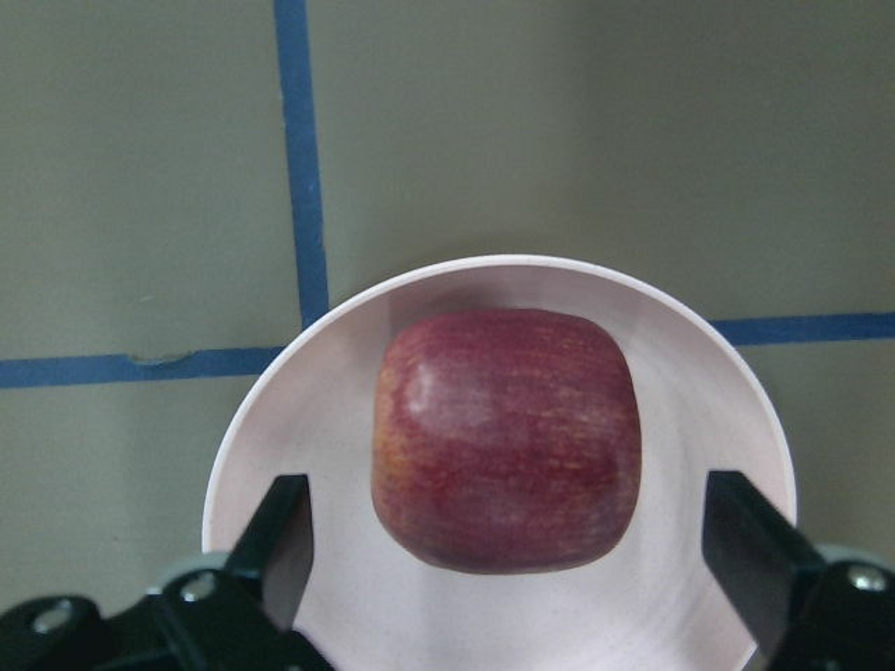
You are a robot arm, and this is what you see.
Question: I need the wide pale pink plate near (645, 608) lined up with the gripper without moving the gripper. Should I move it left or right, as it appears in the image? Format: JSON
Answer: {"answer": "left"}

Question: Is the dark red apple on the right-hand or left-hand side of the wide pale pink plate near (645, 608) in this picture? Format: JSON
Answer: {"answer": "left"}

Question: is the dark red apple farther from the camera than the wide pale pink plate near (645, 608) or closer? one word please
Format: JSON
Answer: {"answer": "closer"}

Question: To drag the dark red apple across to the wide pale pink plate near (645, 608), does it go up or down in the image? Format: JSON
Answer: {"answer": "down"}

